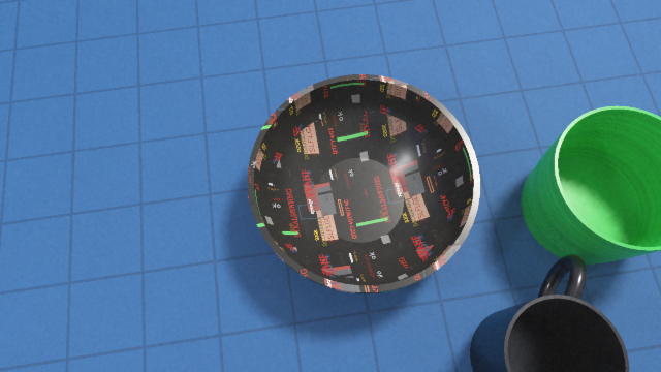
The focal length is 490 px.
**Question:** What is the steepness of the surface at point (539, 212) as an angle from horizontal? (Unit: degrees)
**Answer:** 85°

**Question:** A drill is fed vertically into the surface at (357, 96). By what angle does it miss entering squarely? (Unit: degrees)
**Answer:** 69°

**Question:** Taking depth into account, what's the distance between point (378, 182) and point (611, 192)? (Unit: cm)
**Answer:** 18.7 centimeters

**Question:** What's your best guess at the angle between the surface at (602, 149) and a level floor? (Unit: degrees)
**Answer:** 84°

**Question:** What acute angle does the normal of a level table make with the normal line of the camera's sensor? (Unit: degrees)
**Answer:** 20°

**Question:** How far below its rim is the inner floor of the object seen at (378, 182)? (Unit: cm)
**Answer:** 5.4 centimeters

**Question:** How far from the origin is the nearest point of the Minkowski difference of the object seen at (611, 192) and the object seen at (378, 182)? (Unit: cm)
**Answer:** 4.4 centimeters

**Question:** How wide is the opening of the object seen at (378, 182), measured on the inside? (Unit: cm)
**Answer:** 15.4 centimeters

